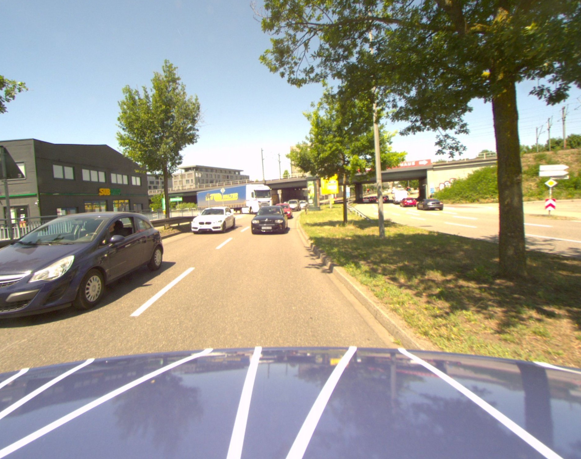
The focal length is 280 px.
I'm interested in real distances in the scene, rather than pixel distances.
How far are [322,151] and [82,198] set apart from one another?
21.7 metres

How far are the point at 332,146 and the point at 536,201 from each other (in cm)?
3488

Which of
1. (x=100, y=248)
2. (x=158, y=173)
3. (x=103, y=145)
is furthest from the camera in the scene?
(x=103, y=145)

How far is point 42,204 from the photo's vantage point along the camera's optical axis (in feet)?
59.5

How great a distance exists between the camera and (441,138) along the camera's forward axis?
682 cm

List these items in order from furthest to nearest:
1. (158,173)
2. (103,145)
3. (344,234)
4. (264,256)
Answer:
(103,145) → (158,173) → (344,234) → (264,256)

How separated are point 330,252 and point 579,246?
8172mm

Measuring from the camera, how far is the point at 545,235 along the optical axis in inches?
507

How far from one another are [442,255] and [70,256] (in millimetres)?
8612

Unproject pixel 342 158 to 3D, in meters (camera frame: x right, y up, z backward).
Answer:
(2.77, 3.90, -15.53)

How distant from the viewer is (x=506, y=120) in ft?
14.8

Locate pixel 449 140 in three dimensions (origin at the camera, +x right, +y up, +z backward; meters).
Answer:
(3.70, 2.13, -6.96)

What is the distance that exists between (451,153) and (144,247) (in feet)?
24.7

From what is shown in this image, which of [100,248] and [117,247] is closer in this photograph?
[100,248]

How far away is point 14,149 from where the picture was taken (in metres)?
17.1

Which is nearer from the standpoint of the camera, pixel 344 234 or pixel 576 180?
pixel 344 234

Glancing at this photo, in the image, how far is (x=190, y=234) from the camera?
15.5 meters

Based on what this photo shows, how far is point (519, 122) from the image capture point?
4555 mm

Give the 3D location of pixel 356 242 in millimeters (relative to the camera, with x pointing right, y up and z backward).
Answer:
(2301, -436, -10449)

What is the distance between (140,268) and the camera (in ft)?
19.0

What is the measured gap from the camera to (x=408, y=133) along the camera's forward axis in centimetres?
695

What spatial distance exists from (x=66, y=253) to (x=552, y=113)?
7550 mm

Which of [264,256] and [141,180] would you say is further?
[141,180]
